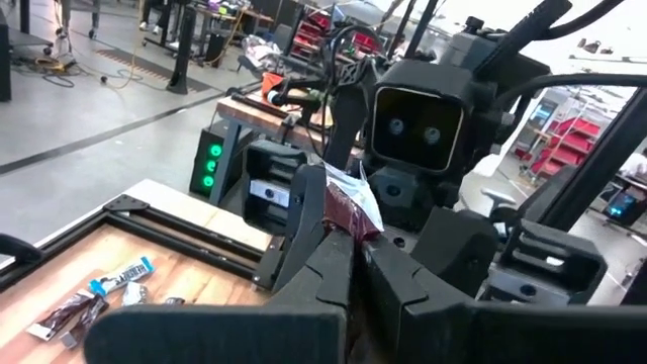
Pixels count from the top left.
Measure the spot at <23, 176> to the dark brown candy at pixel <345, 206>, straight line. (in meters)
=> 2.61
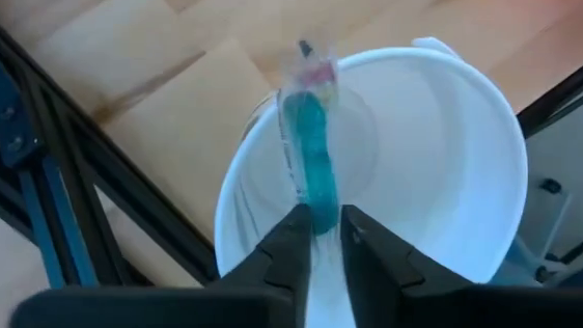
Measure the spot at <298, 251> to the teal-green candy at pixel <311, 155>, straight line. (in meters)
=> 0.04
